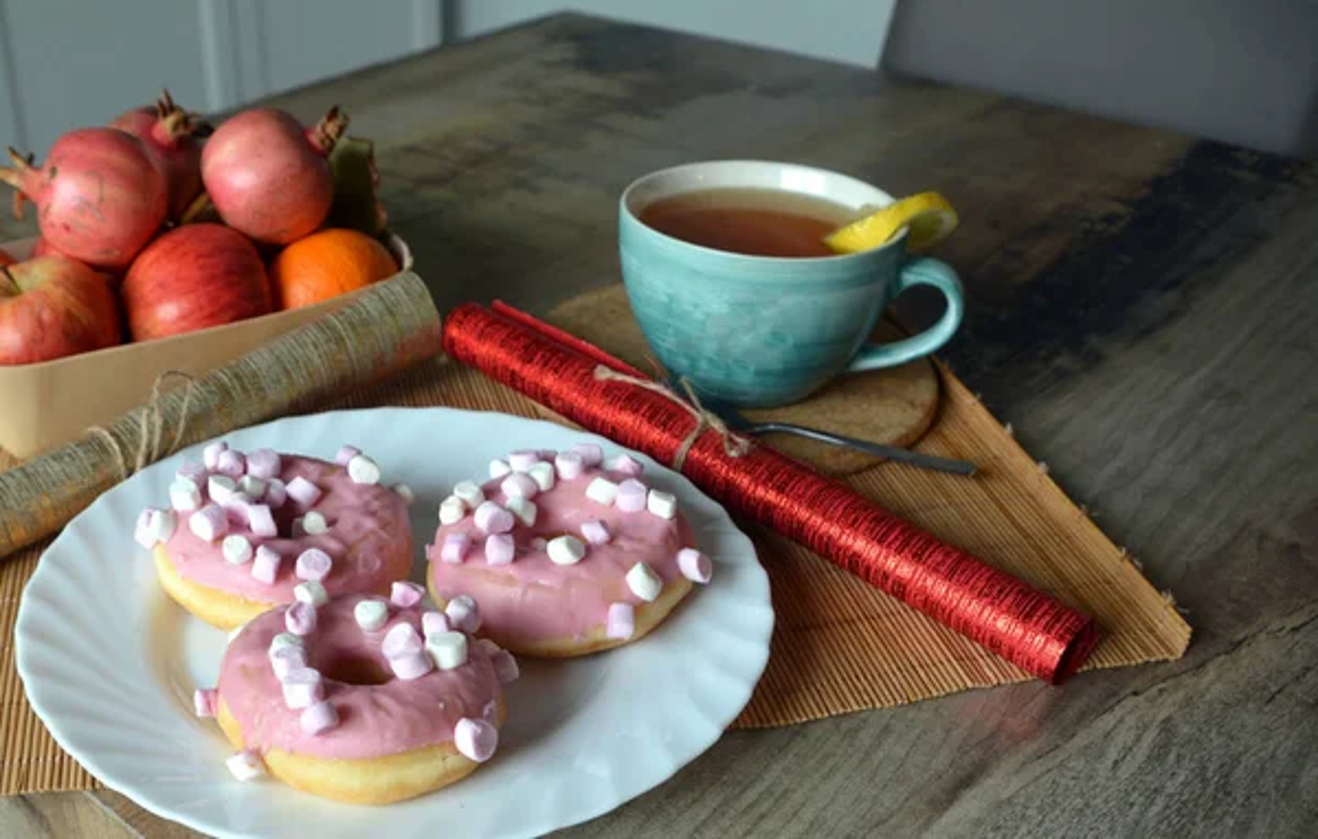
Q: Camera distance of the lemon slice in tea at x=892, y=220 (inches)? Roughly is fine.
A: 30
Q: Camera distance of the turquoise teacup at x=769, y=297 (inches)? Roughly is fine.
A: 29
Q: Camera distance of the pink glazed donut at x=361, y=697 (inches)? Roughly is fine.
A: 23
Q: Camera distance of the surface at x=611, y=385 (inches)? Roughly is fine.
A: 30
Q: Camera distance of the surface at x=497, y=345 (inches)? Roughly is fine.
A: 31
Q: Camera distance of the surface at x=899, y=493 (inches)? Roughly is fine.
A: 29
